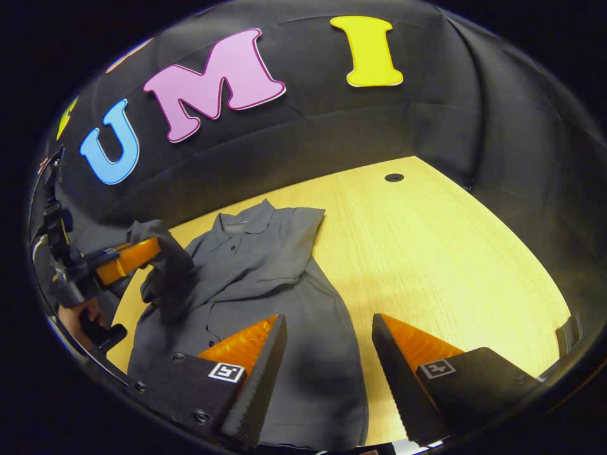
Q1. Find the depth of pixel x=491, y=251. Give it in centimeters.
A1. 22.0 cm

Q2. How far does the camera sit from pixel x=262, y=123, in centimeters?
A2. 46.0 cm

Q3. How far off is pixel x=261, y=150 from pixel x=362, y=100, in centimeters?
A3. 31.9 cm

